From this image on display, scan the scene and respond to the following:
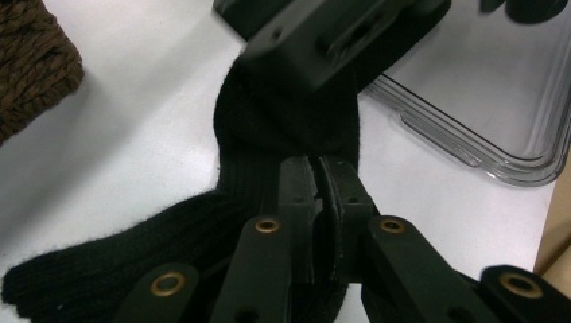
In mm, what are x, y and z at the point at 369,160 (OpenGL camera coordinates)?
(36, 0, -127)

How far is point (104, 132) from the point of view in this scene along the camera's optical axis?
11.3cm

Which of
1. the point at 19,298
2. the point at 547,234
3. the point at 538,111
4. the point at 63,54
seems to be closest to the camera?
the point at 19,298

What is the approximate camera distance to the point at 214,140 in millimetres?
119

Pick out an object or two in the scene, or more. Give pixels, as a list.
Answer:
- black sock (167, 236)

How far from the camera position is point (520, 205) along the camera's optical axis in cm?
13.0

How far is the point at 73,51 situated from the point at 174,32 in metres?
0.044

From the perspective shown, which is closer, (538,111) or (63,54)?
(63,54)

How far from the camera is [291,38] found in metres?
0.069

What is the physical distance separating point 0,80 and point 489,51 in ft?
0.724

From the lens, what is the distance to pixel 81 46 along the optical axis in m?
0.126

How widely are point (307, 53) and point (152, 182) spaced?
7.5 cm

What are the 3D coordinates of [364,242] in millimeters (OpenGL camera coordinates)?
(17, -17, -62)

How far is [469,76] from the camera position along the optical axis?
15.4 cm

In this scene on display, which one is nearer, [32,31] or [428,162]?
[32,31]

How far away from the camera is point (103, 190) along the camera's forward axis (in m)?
0.105

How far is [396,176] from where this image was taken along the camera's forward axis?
126 mm

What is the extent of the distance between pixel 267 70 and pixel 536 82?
0.555 ft
